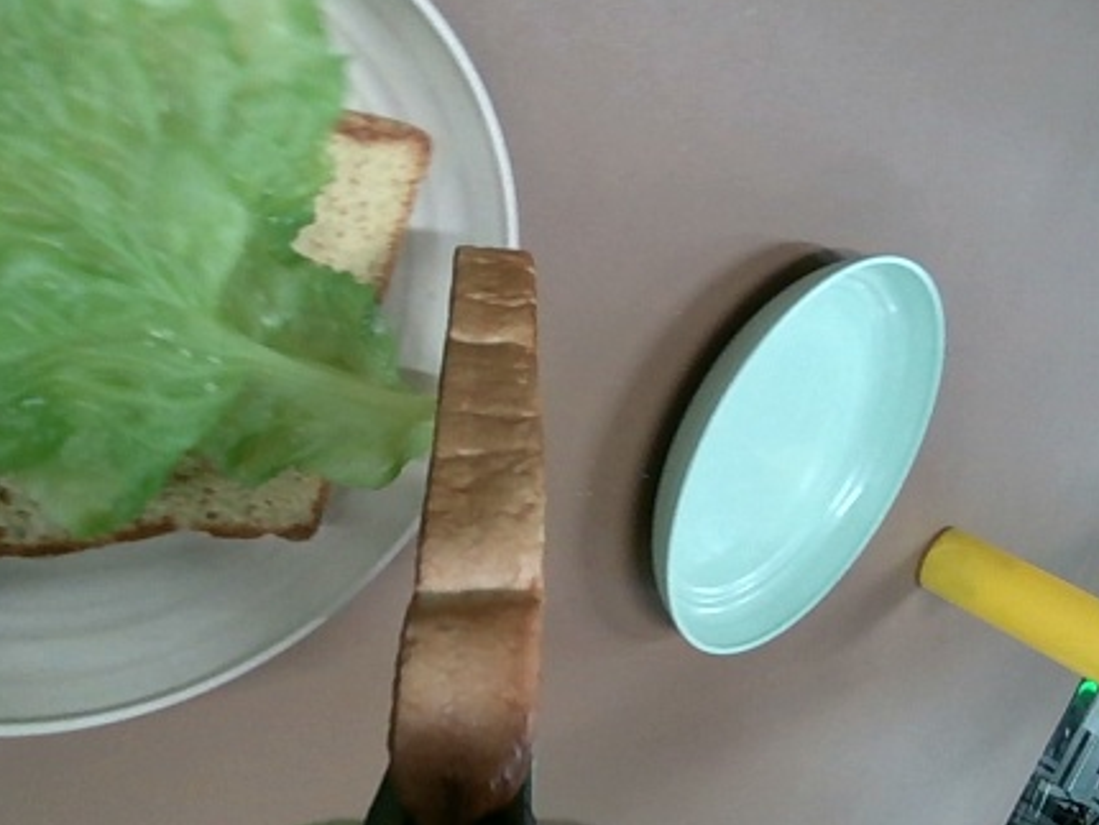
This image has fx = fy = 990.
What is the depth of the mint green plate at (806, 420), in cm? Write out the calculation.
Physical span ≈ 19.4 cm
Edges: (695, 645), (889, 257)
Span in pixels = √((889 - 695)² + (645 - 257)²) = 434 px
Depth = focal length · physical span / span in pixels = 990 · 19.4 / 434 = 44.3 cm
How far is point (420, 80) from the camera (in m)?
0.254
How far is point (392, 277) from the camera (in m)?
0.273
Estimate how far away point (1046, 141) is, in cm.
54.1
